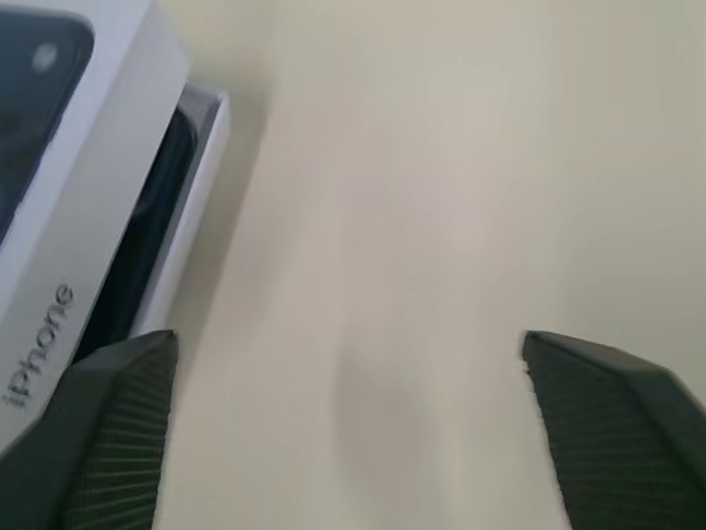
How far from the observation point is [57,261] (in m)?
0.126

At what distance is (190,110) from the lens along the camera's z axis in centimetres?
19.0

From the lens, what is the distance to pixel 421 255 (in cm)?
19.0

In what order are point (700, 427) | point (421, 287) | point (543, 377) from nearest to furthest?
1. point (700, 427)
2. point (543, 377)
3. point (421, 287)

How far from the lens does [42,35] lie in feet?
0.468

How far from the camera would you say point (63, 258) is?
12.7cm

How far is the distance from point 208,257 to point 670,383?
0.450 feet

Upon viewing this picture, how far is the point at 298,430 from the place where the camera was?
168mm

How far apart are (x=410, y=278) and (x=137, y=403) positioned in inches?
4.80

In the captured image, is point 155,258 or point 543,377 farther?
point 155,258

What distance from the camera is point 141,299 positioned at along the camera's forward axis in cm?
16.2

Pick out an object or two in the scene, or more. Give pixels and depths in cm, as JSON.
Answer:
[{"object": "phone", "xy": [147, 227], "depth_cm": 16.7}, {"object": "white box", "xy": [205, 131], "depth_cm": 18.6}]

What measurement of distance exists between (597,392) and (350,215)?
12.1 centimetres

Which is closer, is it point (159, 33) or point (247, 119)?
point (159, 33)

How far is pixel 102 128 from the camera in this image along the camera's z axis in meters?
0.136

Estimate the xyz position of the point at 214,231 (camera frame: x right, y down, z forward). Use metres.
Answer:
(-0.044, -0.010, 0.186)

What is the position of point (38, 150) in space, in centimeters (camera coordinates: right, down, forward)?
(-7.2, -2.6, 13.0)
